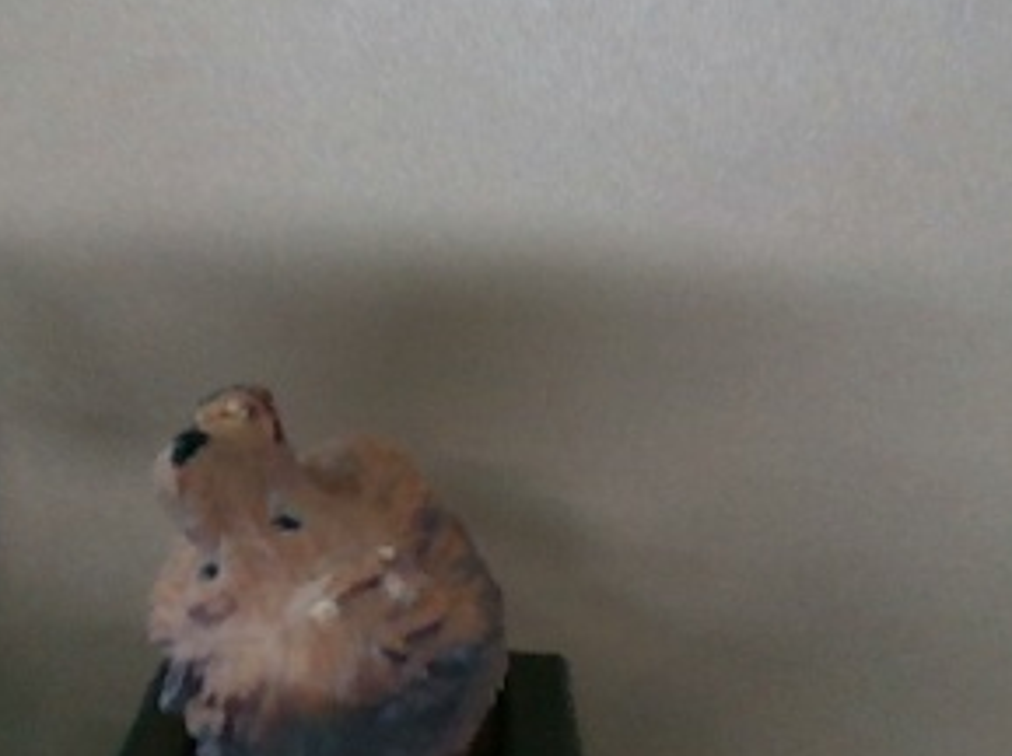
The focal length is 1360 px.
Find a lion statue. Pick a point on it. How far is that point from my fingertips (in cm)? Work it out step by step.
Where the fingertips would meet: at (360, 738), depth ~ 16.4 cm
Lion statue: at (327, 649), depth ~ 11.6 cm
Ahead = object depth - fingertip depth = 11.6 - 16.4 = -4.8 cm
Right of the fingertips ~ 0.0 cm
Down from the fingertips ~ -2.6 cm
Total distance = sqrt(ahead**2 + right**2 + down**2) = sqrt((-4.8)**2 + 0.0**2 + (-2.6)**2) = 5.5 cm
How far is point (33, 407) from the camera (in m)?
0.213
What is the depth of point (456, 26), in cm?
20.4
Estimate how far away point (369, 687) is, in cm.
11.7
